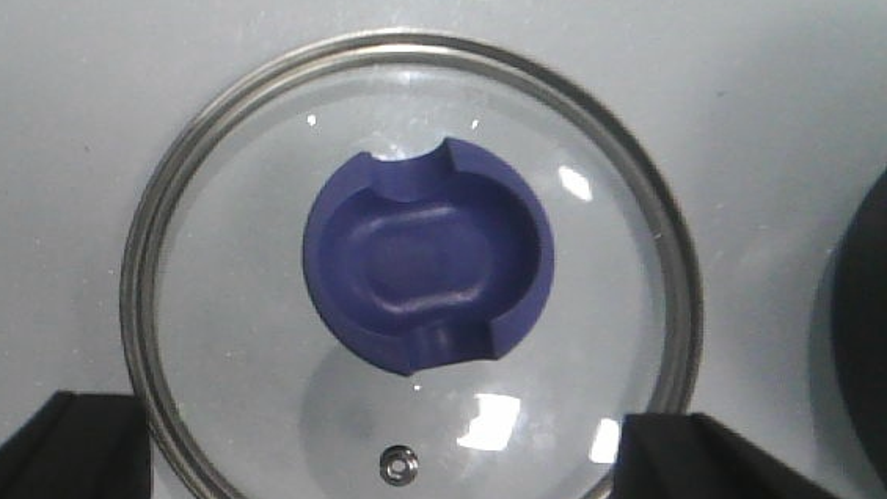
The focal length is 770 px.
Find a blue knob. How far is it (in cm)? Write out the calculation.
Location: (427, 253)
Edges: (304, 276), (551, 236)
Size in the image = √((551 − 304)² + (276 − 236)²) = 250 px
Real size ≈ 6.0 cm
Distance = focal length × real size ÷ size in the image = 770 × 6.0 ÷ 250 = 18.5 cm
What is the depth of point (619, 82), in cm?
25.9
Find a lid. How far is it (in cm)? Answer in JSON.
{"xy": [432, 159], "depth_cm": 19.5}
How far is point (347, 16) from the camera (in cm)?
26.2
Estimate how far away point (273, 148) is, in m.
0.250
